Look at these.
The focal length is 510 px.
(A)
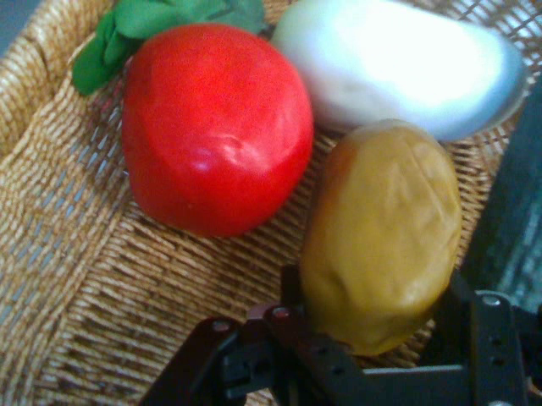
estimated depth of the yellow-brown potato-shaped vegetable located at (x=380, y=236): 6 inches
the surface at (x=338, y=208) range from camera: 6 inches
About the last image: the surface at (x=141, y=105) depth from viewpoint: 7 inches
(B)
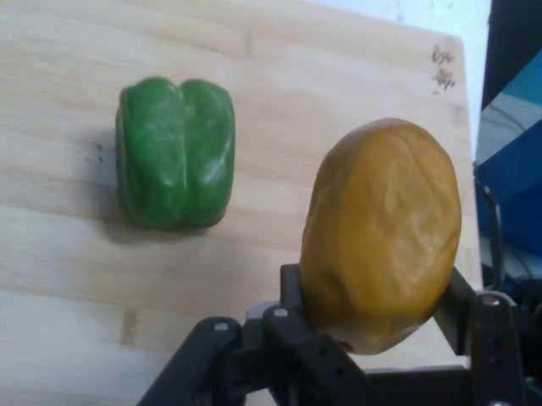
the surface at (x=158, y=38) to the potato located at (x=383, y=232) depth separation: 8 inches
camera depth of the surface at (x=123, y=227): 12 inches
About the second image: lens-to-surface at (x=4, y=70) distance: 13 inches
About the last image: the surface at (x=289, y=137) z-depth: 14 inches
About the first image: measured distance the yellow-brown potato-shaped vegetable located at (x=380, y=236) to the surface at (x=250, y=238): 4 inches
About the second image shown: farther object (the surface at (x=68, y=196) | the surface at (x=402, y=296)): The surface at (x=68, y=196)
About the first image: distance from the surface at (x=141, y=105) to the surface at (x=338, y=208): 3 inches
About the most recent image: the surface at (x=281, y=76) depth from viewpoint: 15 inches
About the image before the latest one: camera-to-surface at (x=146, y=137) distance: 7 inches
